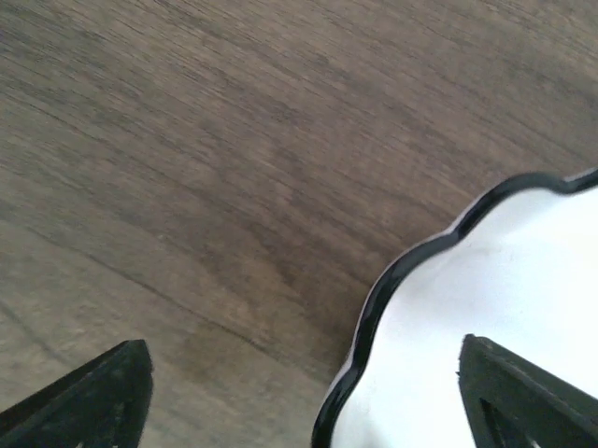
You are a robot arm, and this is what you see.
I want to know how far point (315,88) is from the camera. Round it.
Around 13 cm
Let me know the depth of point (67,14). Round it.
Around 12 cm
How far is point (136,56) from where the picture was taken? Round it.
Around 12 cm
